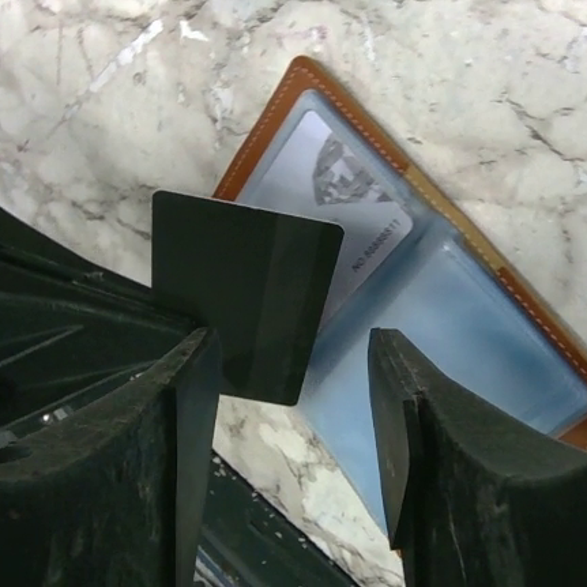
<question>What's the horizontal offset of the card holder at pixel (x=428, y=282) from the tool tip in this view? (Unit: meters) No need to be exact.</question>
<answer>Best guess: 0.04 m to the right.</answer>
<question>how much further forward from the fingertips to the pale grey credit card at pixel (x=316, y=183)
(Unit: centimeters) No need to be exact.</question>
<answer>It's 7 cm.</answer>
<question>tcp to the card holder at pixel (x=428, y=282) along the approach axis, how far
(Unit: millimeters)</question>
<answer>31 mm or so.</answer>
